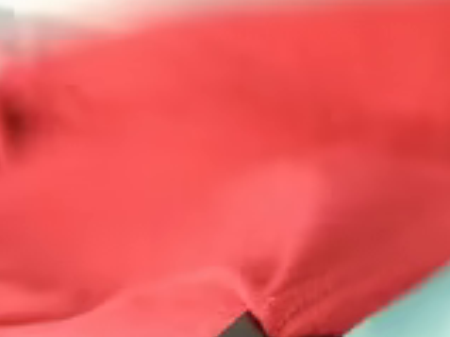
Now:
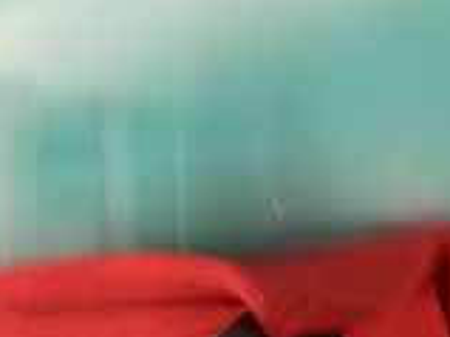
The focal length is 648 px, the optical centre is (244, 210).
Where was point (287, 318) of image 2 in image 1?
on the gripper
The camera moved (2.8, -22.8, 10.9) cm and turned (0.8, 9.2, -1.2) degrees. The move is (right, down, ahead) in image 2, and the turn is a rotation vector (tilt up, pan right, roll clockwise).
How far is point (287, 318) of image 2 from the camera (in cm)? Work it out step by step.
Same point in image 1: it moves with the camera, so can't triangulate
Estimated depth ≈ 15.1 cm
